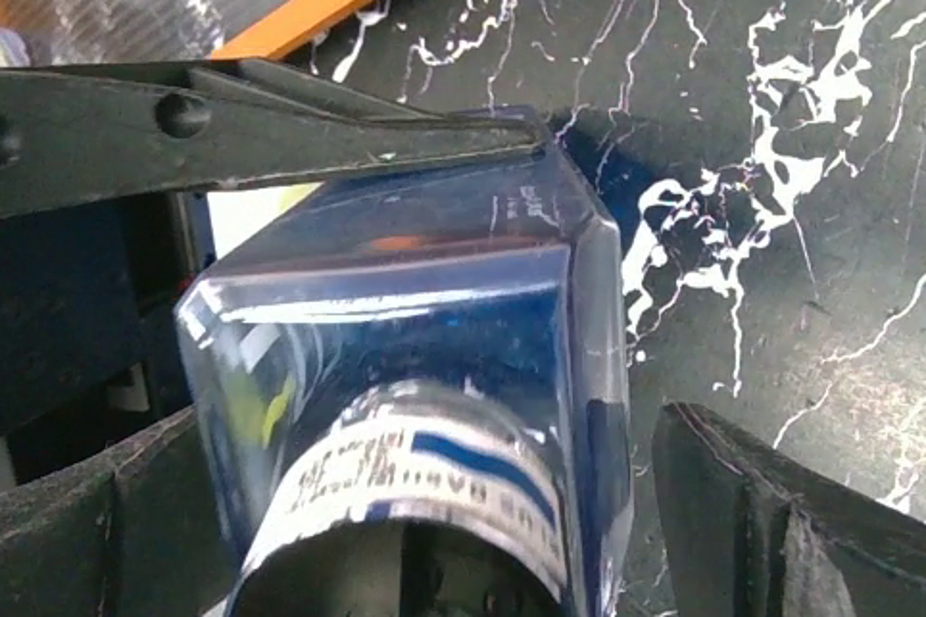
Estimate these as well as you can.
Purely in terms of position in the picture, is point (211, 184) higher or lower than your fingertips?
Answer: higher
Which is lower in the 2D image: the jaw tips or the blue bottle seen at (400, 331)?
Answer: the jaw tips
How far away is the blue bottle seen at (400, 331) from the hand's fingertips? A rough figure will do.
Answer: 4 centimetres
